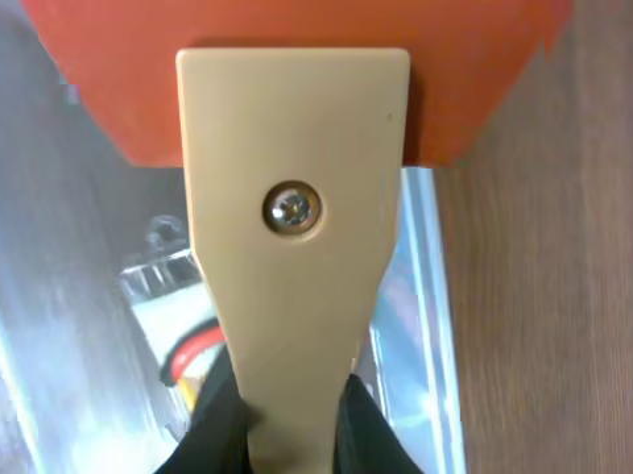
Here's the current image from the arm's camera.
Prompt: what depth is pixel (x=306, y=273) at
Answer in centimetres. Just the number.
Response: 7.1

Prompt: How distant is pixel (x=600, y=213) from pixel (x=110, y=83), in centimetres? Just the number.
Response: 34.1

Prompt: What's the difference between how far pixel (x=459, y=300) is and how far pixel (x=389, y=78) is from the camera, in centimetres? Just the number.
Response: 24.4

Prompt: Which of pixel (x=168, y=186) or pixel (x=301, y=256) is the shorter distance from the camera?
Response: pixel (x=301, y=256)

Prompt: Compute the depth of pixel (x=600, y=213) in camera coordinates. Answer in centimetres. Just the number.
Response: 31.3

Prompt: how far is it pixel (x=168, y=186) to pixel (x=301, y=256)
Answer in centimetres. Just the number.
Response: 21.1

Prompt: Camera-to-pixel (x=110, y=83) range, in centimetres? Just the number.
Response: 6.1

